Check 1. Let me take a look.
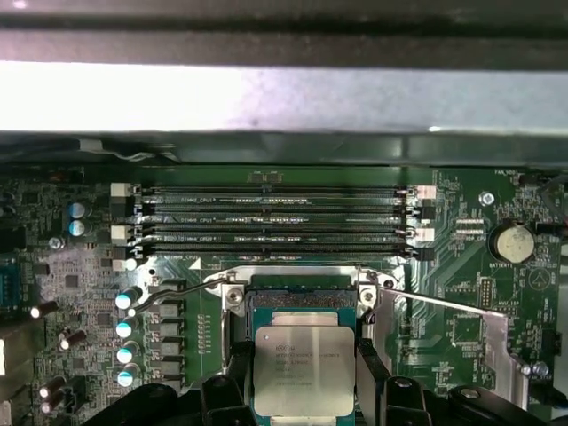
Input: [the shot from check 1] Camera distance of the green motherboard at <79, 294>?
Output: It's about 7.3 inches away.
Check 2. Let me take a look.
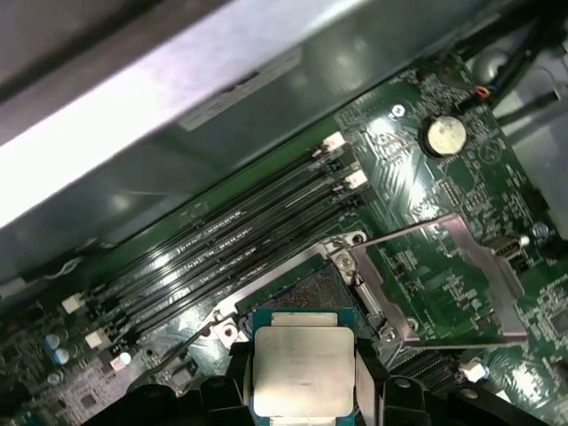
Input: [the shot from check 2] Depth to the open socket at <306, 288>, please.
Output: Roughly 7.2 inches from the viewpoint.
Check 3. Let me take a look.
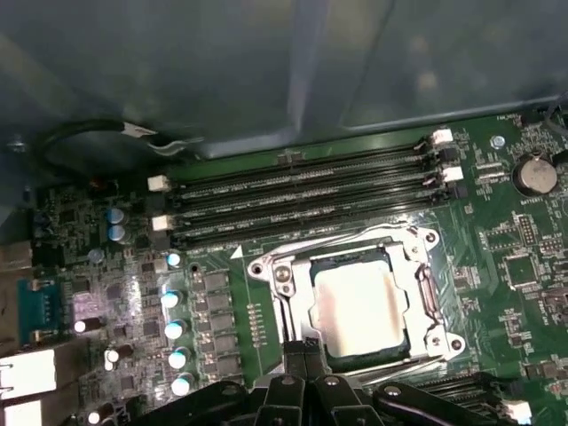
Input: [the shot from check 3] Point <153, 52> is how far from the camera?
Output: Depth: 4.2 inches.
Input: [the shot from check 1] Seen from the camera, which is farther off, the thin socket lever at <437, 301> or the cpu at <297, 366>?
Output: The farther one is the thin socket lever.
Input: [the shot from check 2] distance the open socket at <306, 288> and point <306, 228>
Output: approx 1.2 inches
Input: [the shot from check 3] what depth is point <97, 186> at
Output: Looks like 6.9 inches.
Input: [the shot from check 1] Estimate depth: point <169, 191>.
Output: About 7.2 inches from the camera.
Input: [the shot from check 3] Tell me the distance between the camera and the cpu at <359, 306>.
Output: That's 6.9 inches.
